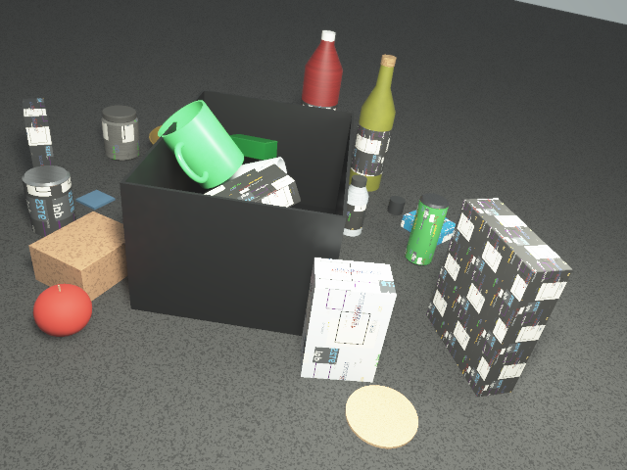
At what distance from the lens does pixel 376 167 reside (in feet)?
3.916

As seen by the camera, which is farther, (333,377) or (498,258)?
(333,377)

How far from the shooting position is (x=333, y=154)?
3.482 ft

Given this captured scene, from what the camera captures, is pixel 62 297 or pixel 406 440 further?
pixel 62 297

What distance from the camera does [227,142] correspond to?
2.788ft

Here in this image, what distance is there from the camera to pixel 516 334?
0.681m

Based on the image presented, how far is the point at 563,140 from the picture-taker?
5.538 feet

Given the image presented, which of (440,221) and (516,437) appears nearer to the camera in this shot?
(516,437)

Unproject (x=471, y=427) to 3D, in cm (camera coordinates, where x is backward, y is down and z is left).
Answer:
(-69.8, 25.7, -21.2)

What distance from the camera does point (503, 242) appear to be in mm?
672

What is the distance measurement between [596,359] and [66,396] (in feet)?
2.584

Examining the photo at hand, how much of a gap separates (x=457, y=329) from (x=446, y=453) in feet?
0.627

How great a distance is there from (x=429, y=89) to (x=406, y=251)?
3.801ft

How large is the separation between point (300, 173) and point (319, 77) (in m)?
0.246

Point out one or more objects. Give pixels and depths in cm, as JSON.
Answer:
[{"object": "tile", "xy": [95, 200], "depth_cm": 103.8}, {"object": "block", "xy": [256, 147], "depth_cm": 91.9}, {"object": "bottle", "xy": [356, 206], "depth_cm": 101.5}]

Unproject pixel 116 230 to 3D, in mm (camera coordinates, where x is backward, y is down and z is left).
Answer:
(-854, -7, 323)

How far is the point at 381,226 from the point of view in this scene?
3.609 ft

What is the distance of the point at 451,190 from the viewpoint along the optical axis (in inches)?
50.54
